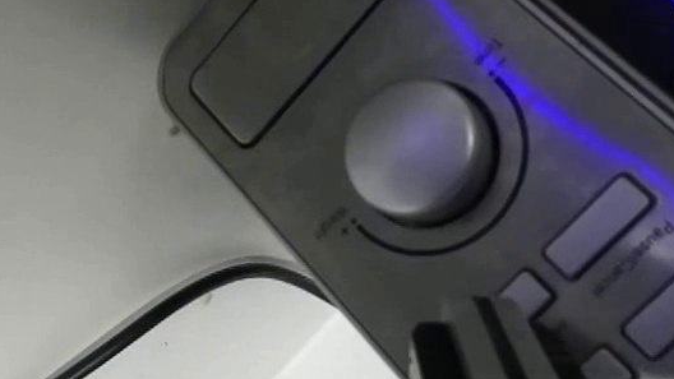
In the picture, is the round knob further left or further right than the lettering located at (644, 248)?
left
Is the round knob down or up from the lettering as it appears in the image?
up
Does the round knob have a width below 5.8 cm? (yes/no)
Yes.
